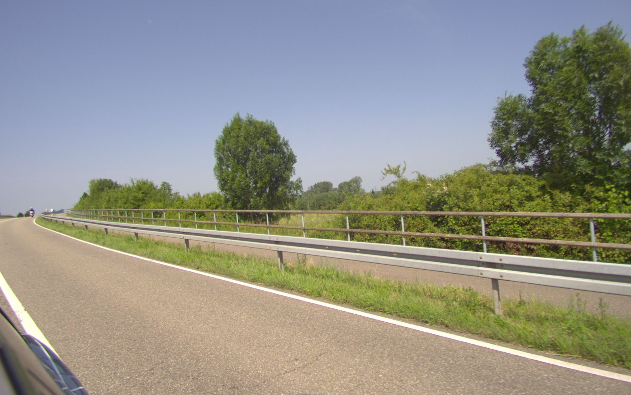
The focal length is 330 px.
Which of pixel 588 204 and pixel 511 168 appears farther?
pixel 511 168

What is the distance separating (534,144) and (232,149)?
13.1m

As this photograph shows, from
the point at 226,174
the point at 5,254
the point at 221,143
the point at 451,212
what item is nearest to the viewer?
the point at 451,212

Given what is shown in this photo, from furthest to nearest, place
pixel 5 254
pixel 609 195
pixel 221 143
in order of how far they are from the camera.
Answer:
pixel 221 143, pixel 5 254, pixel 609 195

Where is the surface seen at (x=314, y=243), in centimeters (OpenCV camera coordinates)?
(15, 173, 1239)

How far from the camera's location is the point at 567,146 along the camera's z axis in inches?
349

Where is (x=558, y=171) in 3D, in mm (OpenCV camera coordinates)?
(6278, -614, 8299)

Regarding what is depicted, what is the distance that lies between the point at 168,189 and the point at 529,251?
2939 centimetres

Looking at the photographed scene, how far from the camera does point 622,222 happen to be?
6.79 m

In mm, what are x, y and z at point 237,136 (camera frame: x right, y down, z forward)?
(-3780, -2982, 16888)

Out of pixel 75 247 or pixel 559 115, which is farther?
pixel 75 247

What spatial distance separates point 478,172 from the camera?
29.1 ft

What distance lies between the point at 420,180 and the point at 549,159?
3.82 m

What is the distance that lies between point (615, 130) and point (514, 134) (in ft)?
6.62

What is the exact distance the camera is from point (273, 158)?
711 inches

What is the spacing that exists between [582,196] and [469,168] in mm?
2836

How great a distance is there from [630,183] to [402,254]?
5074 millimetres

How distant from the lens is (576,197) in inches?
300

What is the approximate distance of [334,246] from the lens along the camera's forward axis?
11.2m

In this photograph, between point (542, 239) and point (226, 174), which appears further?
point (226, 174)

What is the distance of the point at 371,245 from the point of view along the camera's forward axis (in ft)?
35.5

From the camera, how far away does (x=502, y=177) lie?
874 cm

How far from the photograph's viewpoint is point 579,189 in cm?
779
